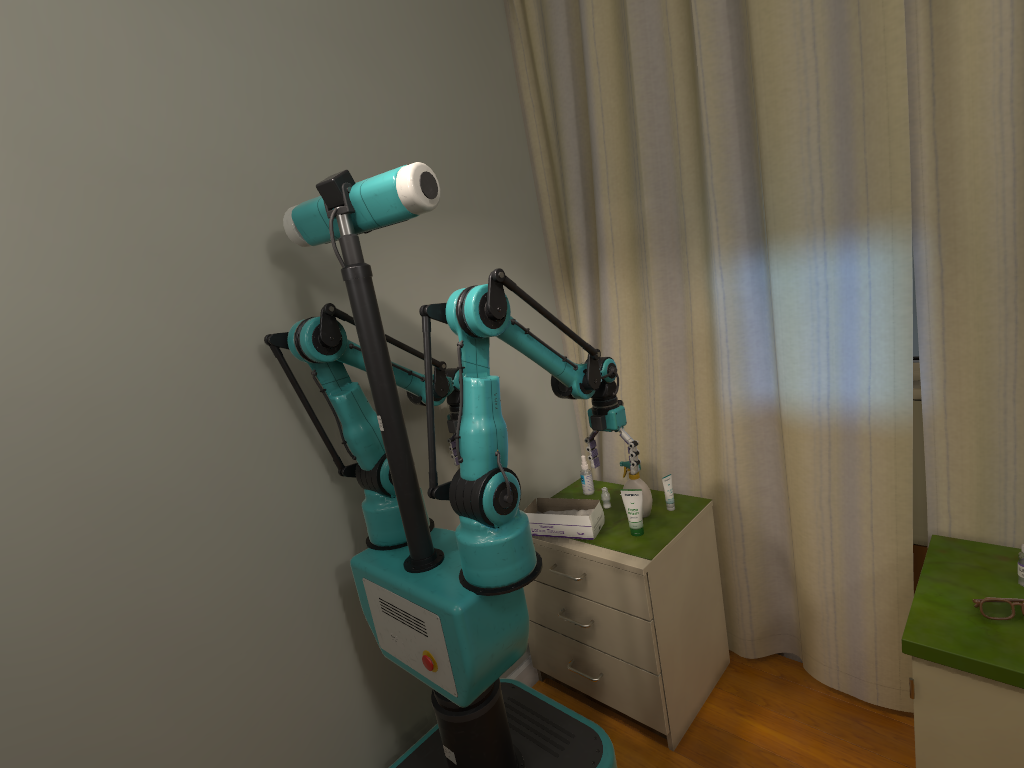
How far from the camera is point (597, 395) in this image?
1291 millimetres

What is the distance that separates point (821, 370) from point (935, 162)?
51.7 cm

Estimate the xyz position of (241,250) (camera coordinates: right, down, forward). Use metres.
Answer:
(-0.599, -0.296, 1.180)

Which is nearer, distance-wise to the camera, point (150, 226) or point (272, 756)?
point (150, 226)

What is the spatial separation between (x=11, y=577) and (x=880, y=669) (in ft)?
6.658

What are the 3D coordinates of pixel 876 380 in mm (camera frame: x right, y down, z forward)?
(900, -9, 1314)

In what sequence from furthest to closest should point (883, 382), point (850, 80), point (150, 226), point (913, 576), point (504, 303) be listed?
point (913, 576) > point (883, 382) > point (850, 80) > point (150, 226) > point (504, 303)

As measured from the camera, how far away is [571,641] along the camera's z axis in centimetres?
167.6

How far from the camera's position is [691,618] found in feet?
5.242

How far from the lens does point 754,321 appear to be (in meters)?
1.521

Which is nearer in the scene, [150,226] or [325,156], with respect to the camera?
[150,226]

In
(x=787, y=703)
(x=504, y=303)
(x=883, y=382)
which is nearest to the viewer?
(x=504, y=303)

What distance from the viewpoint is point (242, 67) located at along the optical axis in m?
1.178

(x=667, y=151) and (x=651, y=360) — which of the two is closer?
(x=667, y=151)

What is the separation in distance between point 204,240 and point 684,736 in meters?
1.826

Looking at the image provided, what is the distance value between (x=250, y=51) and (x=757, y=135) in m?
1.229

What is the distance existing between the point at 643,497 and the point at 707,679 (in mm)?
628

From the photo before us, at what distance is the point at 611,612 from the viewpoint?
4.987 feet

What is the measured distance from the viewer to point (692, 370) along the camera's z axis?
1658mm

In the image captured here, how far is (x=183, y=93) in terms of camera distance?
43.18 inches

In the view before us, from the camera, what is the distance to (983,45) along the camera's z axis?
1068 mm

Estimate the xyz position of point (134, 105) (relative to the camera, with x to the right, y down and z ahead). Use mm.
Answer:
(-736, -543, 1037)

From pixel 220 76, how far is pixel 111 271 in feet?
1.595
